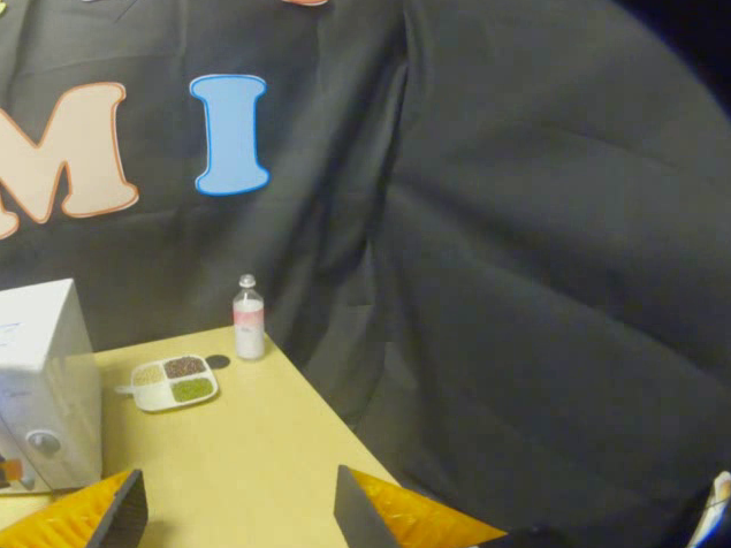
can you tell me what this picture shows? a robot gripper's view of a yellowish table with a white appliance, a divided tray and a bottle on it, in front of a black cloth with big letters.
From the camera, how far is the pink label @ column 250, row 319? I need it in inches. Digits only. 25.9
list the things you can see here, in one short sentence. there's a white boxy appliance, a sectioned tray, a clear bottle, a yellowish table, a black cloth, cut-out letters and two gripper fingers.
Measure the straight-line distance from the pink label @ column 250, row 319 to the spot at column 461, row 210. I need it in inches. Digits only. 20.5
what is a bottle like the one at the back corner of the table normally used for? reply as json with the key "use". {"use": "holding liquids"}
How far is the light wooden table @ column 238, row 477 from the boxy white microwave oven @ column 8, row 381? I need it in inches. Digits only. 13.2
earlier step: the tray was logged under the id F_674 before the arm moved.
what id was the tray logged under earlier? F_674
